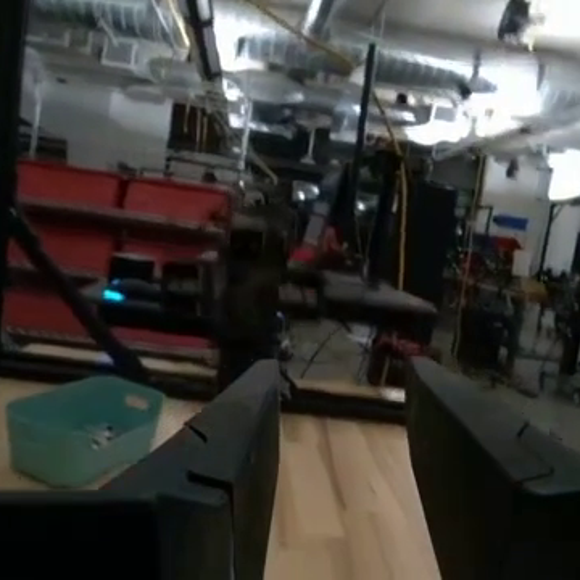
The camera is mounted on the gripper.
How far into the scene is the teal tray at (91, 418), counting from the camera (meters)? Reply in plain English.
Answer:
The distance from the camera to the teal tray at (91, 418) is 0.603 meters.
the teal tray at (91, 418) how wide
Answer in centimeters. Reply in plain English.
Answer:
The teal tray at (91, 418) has a width of 15.7 centimeters.
